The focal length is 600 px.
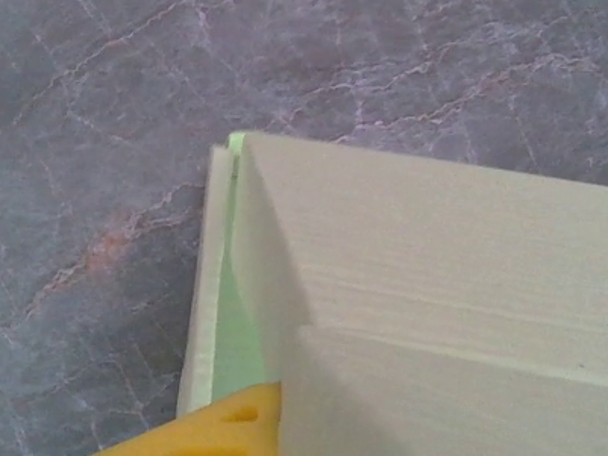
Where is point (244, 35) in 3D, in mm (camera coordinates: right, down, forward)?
(-20, -66, 200)

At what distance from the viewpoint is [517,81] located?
0.739 feet

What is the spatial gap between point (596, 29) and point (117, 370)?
0.219 meters

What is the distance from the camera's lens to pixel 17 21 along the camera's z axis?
18.2 centimetres

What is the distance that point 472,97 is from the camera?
220 mm

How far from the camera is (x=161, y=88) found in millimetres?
193

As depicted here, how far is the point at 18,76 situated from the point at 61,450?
117 millimetres

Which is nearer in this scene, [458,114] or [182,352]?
[182,352]

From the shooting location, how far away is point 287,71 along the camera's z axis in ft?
0.668

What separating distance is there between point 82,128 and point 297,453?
14.8 centimetres

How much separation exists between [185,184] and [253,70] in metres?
0.046

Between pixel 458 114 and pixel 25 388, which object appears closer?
pixel 25 388

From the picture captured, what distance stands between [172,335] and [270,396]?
11.4 centimetres

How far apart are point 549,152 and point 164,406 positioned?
0.542 ft

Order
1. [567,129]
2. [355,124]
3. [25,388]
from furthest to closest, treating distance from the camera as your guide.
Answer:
[567,129] → [355,124] → [25,388]

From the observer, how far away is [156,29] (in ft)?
0.634

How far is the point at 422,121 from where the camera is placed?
0.705 feet

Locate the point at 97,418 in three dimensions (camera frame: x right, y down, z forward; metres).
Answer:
(-0.064, 0.059, 0.185)

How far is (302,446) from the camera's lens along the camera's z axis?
7.1 cm

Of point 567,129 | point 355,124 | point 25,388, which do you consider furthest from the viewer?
point 567,129

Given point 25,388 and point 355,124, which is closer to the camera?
point 25,388

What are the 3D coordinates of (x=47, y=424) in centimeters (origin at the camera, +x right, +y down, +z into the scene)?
(-7.8, 5.9, 18.2)

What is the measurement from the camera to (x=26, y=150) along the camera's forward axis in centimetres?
18.2
